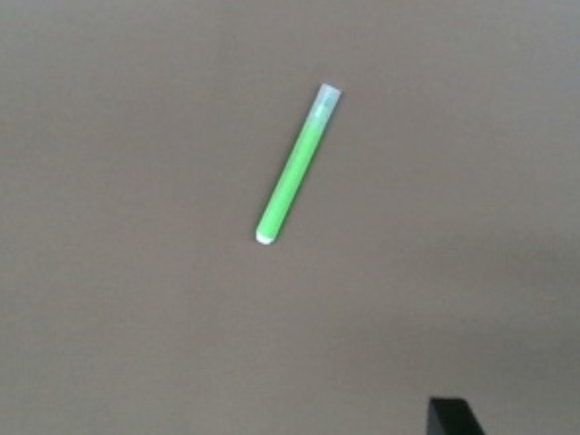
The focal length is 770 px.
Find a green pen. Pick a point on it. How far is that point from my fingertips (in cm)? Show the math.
Where the fingertips would meet: at (208, 414), depth ~ 16.4 cm
Green pen: at (314, 130), depth ~ 58.6 cm
Forward = object depth - fingertip depth = 58.6 - 16.4 = 42.2 cm
Right of the fingertips ~ 5.3 cm
Down from the fingertips ~ -6.3 cm
Distance = sqrt(forward**2 + right**2 + down**2) = sqrt(42.2**2 + 5.3**2 + (-6.3)**2) = 43.0 cm
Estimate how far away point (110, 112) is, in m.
0.597
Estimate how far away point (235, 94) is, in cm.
59.4
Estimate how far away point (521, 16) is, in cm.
58.3
